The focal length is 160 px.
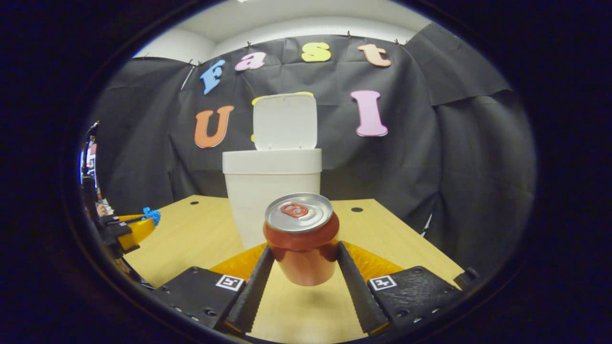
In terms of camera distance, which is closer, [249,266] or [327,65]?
[249,266]

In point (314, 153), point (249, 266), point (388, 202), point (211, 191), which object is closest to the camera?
point (249, 266)

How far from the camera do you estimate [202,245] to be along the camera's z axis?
0.33 m

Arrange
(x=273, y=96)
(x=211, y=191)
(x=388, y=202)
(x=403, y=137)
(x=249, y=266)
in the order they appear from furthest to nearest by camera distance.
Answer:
(x=211, y=191)
(x=388, y=202)
(x=403, y=137)
(x=273, y=96)
(x=249, y=266)

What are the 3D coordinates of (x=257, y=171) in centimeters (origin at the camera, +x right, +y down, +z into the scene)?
(-8.5, -1.2, 25.5)

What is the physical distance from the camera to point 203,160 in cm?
78.6

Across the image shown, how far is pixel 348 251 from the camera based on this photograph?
0.382 ft

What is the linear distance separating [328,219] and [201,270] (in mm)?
100

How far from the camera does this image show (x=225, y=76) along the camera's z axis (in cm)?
71.3

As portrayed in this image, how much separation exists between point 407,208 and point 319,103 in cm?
80.2

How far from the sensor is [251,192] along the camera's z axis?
26.4 centimetres

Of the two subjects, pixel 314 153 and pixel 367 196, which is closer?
pixel 314 153

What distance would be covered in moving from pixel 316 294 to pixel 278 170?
0.909 feet

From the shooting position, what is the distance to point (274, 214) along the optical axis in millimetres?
110

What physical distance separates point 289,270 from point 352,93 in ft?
2.78

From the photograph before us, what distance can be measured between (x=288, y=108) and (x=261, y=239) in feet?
1.27

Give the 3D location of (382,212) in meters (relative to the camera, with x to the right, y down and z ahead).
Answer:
(0.315, 0.166, 0.575)

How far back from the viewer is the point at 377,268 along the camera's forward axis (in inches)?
3.28

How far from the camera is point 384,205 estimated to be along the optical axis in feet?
2.44

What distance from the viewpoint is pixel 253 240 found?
0.29 m

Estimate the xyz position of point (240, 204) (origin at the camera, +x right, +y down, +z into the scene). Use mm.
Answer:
(-129, 58, 272)

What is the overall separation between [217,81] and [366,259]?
1.24 m

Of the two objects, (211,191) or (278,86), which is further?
(211,191)
